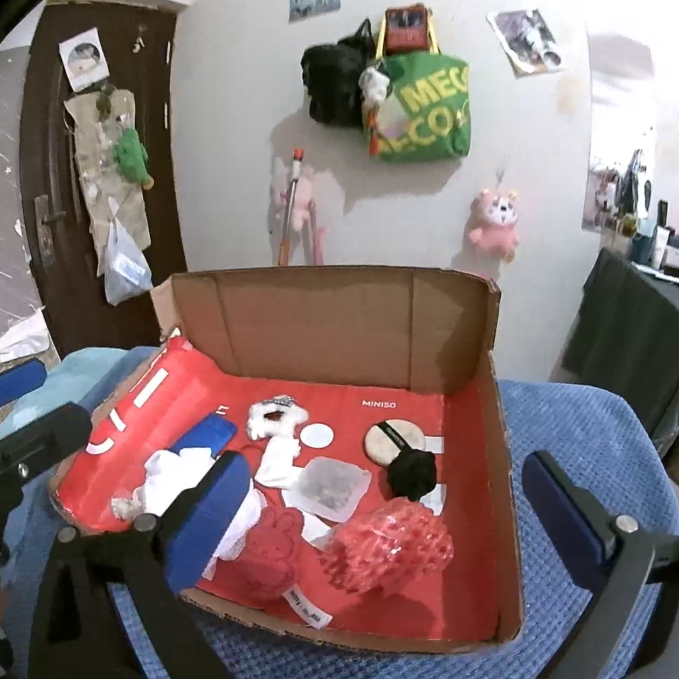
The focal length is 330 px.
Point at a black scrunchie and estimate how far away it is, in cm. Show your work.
Pixel: (414, 473)
Opposite edges: (386, 476), (436, 474)
Size in the image = √((436 - 386)² + (476 - 474)²) = 50 px
Real size ≈ 3.8 cm
Distance from the camera = focal length × real size / size in the image = 330 × 3.8 / 50 = 25.1 cm
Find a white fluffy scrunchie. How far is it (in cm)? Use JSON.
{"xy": [276, 414], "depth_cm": 31.1}
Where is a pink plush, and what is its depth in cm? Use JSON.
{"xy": [493, 222], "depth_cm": 98.0}
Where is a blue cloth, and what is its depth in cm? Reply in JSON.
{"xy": [599, 434], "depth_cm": 29.7}
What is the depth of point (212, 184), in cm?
115.6
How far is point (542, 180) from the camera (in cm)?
93.8
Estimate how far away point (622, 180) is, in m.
0.844
